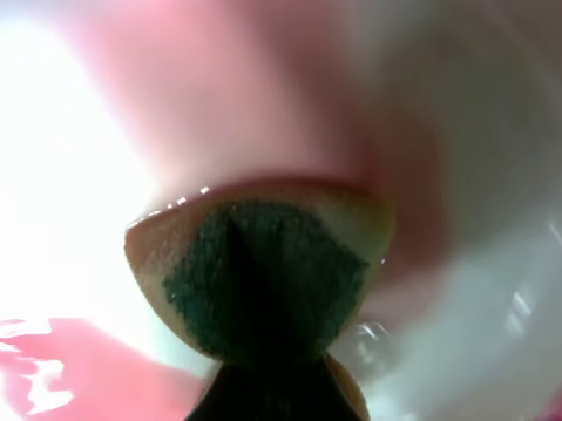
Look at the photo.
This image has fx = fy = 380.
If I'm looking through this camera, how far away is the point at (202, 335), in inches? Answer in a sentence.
The point at (202, 335) appears at a camera distance of 3.3 inches.
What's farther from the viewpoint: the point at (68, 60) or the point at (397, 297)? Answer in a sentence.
Measured from the camera, the farther of the point at (68, 60) and the point at (397, 297) is the point at (397, 297).
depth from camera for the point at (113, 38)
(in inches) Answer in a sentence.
Along the camera's viewing axis, the point at (113, 38) is 2.5 inches out.
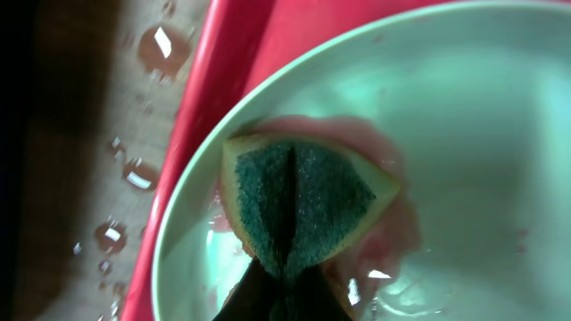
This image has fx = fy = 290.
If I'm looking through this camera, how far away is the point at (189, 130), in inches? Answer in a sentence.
The point at (189, 130) appears at a camera distance of 3.3 inches.
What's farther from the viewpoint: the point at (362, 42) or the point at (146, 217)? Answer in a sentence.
Measured from the camera, the farther of the point at (362, 42) and the point at (146, 217) is the point at (146, 217).
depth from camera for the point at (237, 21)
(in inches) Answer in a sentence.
Along the camera's viewing axis, the point at (237, 21) is 3.1 inches out.
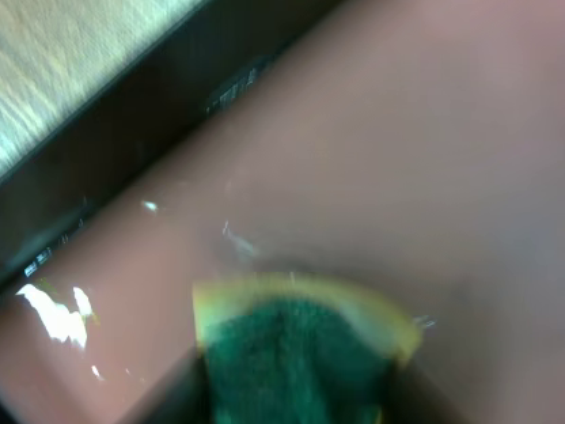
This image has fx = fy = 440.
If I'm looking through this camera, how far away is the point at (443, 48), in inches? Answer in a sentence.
The point at (443, 48) appears at a camera distance of 5.1 inches.
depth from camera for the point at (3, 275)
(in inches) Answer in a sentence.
Along the camera's viewing axis, the point at (3, 275) is 5.1 inches out.
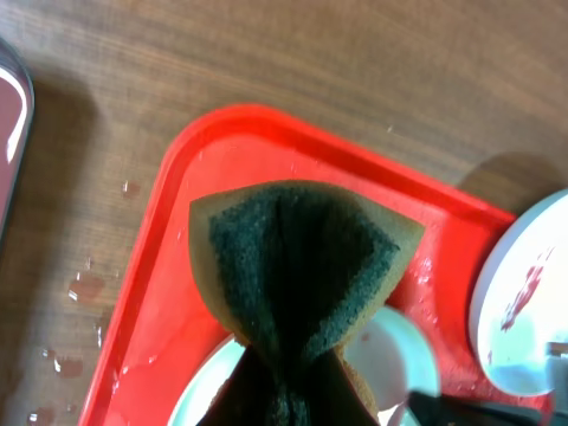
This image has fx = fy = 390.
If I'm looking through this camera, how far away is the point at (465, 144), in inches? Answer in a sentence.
The point at (465, 144) appears at a camera distance of 10.7 inches.
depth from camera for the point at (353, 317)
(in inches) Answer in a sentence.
Along the camera's viewing axis, the point at (353, 317) is 3.0 inches out.
